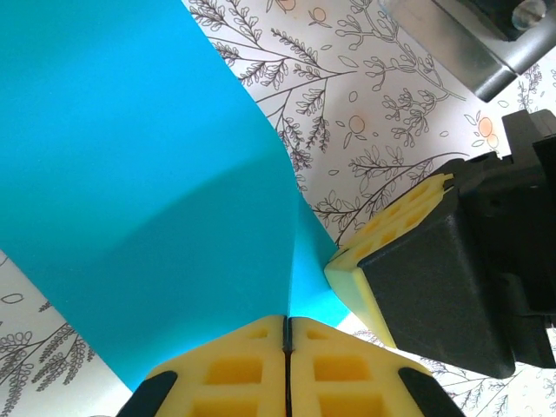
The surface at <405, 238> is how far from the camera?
3.9 inches

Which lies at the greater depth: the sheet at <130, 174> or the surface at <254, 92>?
the surface at <254, 92>

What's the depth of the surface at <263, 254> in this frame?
5.6 inches

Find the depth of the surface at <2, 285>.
4.2 inches

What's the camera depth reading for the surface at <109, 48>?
4.8 inches

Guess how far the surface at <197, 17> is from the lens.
5.4 inches

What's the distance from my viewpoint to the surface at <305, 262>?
5.9 inches

